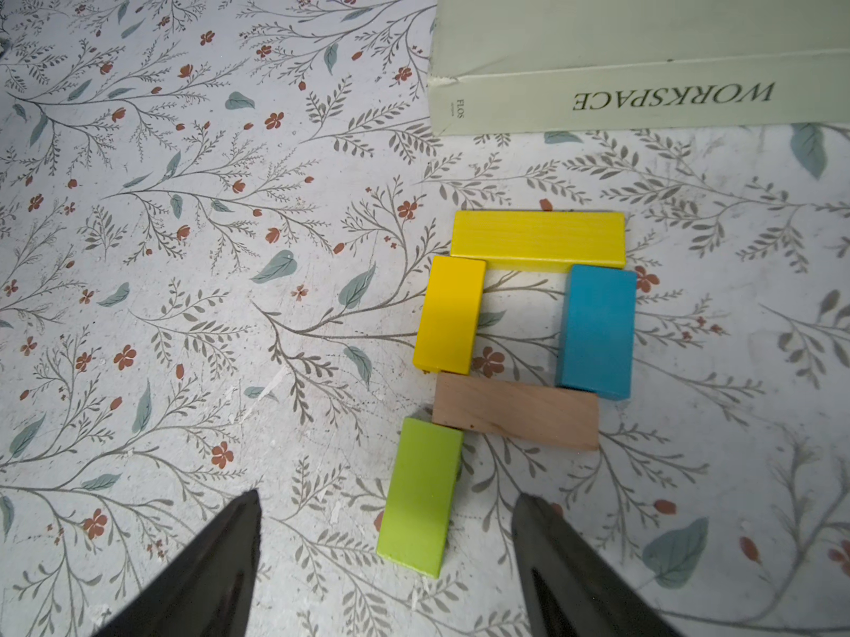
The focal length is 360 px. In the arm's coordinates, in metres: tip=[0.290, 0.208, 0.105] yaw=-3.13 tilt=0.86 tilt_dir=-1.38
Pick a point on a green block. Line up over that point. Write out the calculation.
Green block: pixel (421, 497)
Spot straight below the gripper: (427, 495)
Offset right in the image ≈ -0.003 m
Offset up in the image ≈ -0.001 m
Image right, in the arm's axes = (cos(yaw), sin(yaw)) = (cos(-3.13), sin(-3.13)) = (-1.000, -0.012)
Image up, in the arm's axes = (-sin(yaw), cos(yaw)) = (0.012, -1.000)
Move = offset right * image right + offset up * image up = -0.003 * (-1.000, -0.012) + (-0.001) * (0.012, -1.000) = (0.003, 0.001) m
Target = tip + move = (0.290, 0.208) + (0.003, 0.001) = (0.293, 0.209) m
Length of the move = sqrt(0.003^2 + 0.001^2) = 0.003 m
Already lined up (within 0.02 m)? 0.003 < 0.02, so yes
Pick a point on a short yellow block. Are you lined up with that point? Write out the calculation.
Short yellow block: pixel (448, 315)
Spot straight below the gripper: (427, 495)
Offset right in the image ≈ 0.013 m
Offset up in the image ≈ 0.083 m
Image right, in the arm's axes = (cos(yaw), sin(yaw)) = (cos(-3.13), sin(-3.13)) = (-1.000, -0.012)
Image up, in the arm's axes = (-sin(yaw), cos(yaw)) = (0.012, -1.000)
Move = offset right * image right + offset up * image up = 0.013 * (-1.000, -0.012) + 0.083 * (0.012, -1.000) = (-0.012, -0.083) m
Target = tip + move = (0.290, 0.208) + (-0.012, -0.083) = (0.278, 0.125) m
Length of the move = sqrt((-0.012)^2 + (-0.083)^2) = 0.084 m
Lined up (within 0.02 m)? 0.084 >= 0.02, so no
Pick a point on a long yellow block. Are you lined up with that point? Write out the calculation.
Long yellow block: pixel (537, 239)
Spot straight below the gripper: (427, 495)
Offset right in the image ≈ 0.064 m
Offset up in the image ≈ 0.120 m
Image right, in the arm's axes = (cos(yaw), sin(yaw)) = (cos(-3.13), sin(-3.13)) = (-1.000, -0.012)
Image up, in the arm's axes = (-sin(yaw), cos(yaw)) = (0.012, -1.000)
Move = offset right * image right + offset up * image up = 0.064 * (-1.000, -0.012) + 0.120 * (0.012, -1.000) = (-0.063, -0.121) m
Target = tip + move = (0.290, 0.208) + (-0.063, -0.121) = (0.227, 0.087) m
Length of the move = sqrt((-0.063)^2 + (-0.121)^2) = 0.136 m
Lined up (within 0.02 m)? 0.136 >= 0.02, so no
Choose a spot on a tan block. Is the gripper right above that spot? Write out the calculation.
Tan block: pixel (514, 410)
Spot straight below the gripper: (427, 495)
Offset right in the image ≈ 0.042 m
Offset up in the image ≈ 0.036 m
Image right, in the arm's axes = (cos(yaw), sin(yaw)) = (cos(-3.13), sin(-3.13)) = (-1.000, -0.012)
Image up, in the arm's axes = (-sin(yaw), cos(yaw)) = (0.012, -1.000)
Move = offset right * image right + offset up * image up = 0.042 * (-1.000, -0.012) + 0.036 * (0.012, -1.000) = (-0.042, -0.037) m
Target = tip + move = (0.290, 0.208) + (-0.042, -0.037) = (0.248, 0.171) m
Length of the move = sqrt((-0.042)^2 + (-0.037)^2) = 0.056 m
Lined up (within 0.02 m)? 0.056 >= 0.02, so no
